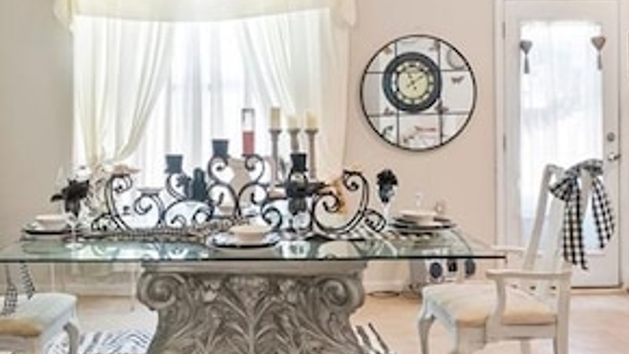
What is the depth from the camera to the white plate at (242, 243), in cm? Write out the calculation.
Edge pixels: (208, 240), (278, 241)
Actual size across the view ≈ 25.5 cm
Apparent size = √((278 − 208)² + (241 − 240)²) = 70 px
Focal length ≈ 710 px
Distance from the camera = focal length × actual size / apparent size = 710 × 25.5 / 70 = 258.6 cm
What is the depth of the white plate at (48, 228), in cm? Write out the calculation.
Edge pixels: (22, 229), (73, 228)
Actual size across the view ≈ 20.4 cm
Apparent size = √((73 − 22)² + (229 − 228)²) = 51 px
Distance from the camera = focal length × actual size / apparent size = 710 × 20.4 / 51 = 284.0 cm
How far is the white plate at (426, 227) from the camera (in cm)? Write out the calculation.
Edge pixels: (390, 223), (453, 226)
Actual size across the view ≈ 25.5 cm
Apparent size = √((453 − 390)² + (226 − 223)²) = 63 px
Distance from the camera = focal length × actual size / apparent size = 710 × 25.5 / 63 = 287.4 cm
